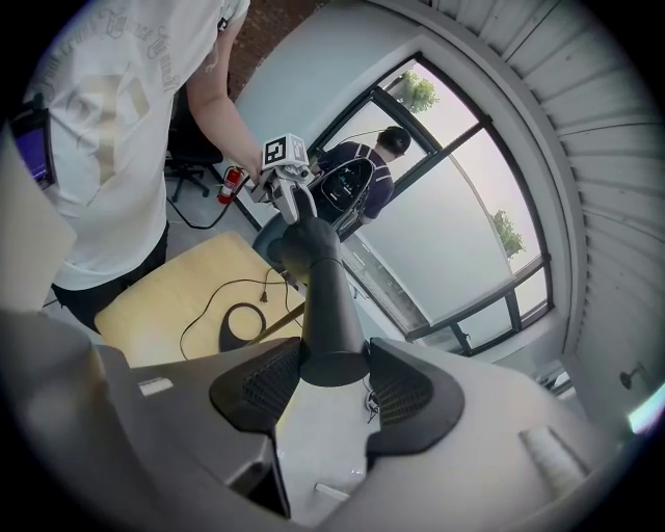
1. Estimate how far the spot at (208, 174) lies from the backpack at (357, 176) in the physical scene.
6.9 feet
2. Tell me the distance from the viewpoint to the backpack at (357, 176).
2.8 feet
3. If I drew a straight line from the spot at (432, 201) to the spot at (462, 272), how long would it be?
2.9 feet
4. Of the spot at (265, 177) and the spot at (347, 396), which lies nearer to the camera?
The spot at (265, 177)
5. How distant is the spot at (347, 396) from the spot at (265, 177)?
6.2 feet
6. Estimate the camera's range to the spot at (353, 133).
4.3 feet
